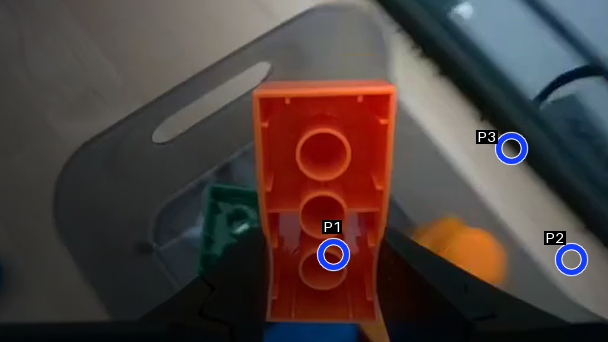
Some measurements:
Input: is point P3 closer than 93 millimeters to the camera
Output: No
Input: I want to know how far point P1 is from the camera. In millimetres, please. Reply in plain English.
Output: The estimated depth of point P1 from the camera is 107 millimeters.
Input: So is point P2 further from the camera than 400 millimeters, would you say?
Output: No
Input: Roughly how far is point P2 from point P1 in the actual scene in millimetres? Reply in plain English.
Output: From point P2 to point P1 it is 181 millimeters.
